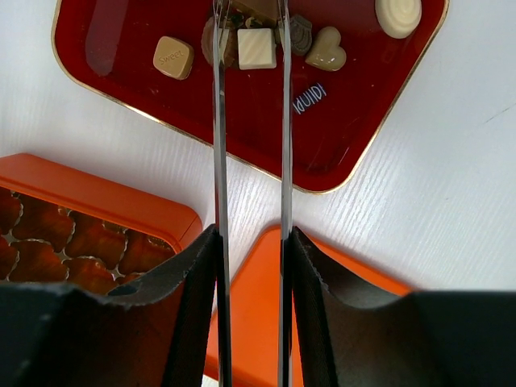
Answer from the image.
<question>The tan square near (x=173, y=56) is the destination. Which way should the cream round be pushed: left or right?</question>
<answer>Left</answer>
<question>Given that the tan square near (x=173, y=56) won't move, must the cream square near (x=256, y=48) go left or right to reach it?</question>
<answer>Left</answer>
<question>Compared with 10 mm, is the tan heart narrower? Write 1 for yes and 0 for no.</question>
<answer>0</answer>
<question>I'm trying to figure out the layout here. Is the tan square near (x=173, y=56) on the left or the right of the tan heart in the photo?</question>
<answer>Left</answer>
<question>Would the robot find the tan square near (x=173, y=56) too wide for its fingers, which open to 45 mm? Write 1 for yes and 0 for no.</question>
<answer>0</answer>
